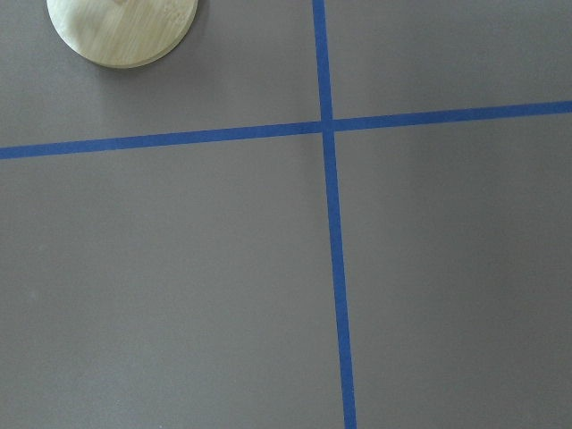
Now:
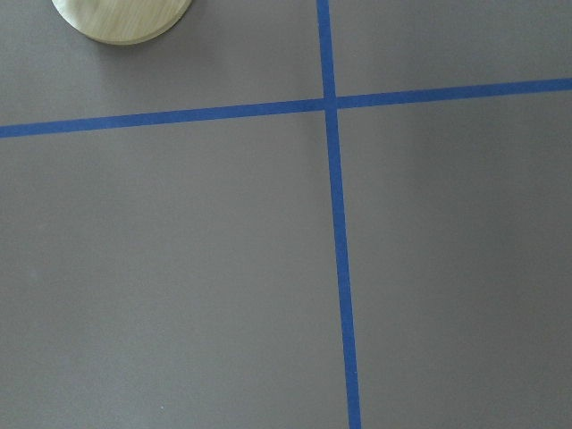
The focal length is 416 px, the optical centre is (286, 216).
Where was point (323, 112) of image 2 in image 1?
[320, 134]
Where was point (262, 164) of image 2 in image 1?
[260, 186]
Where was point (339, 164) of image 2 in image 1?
[336, 186]
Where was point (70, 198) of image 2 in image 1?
[70, 219]
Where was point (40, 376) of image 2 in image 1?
[40, 395]
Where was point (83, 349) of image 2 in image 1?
[83, 369]
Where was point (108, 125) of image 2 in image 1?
[108, 147]
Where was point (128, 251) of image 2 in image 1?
[127, 272]
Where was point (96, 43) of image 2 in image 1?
[96, 66]
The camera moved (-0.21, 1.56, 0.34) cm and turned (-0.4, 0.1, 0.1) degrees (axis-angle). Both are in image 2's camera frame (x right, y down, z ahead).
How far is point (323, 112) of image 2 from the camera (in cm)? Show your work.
Match in image 1: (320, 134)
Lens distortion: small
With the camera's turn undone = (320, 134) rotated by (0.4, -0.1, -0.1) degrees = (319, 131)
Shift in y = 131 − 112 = 19 px
Pixels from centre = 131 − 216 = -85 px
Depth = (focal length × move down − pixels from centre × move ahead) / shift = (416 × 1.56 − (-85) × 0.34) / 19 = (648.96 − (-28.9)) / 19 = 677.86 / 19 = 35.7 cm
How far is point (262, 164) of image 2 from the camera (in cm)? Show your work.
Match in image 1: (260, 186)
Lens distortion: small
With the camera's turn undone = (260, 186) rotated by (0.4, -0.1, -0.1) degrees = (259, 183)
Shift in y = 183 − 164 = 19 px
Pixels from centre = 183 − 216 = -33 px
Depth = (focal length × move down − pixels from centre × move ahead) / shift = (416 × 1.56 − (-33) × 0.34) / 19 = (648.96 − (-11.22)) / 19 = 660.18 / 19 = 34.7 cm
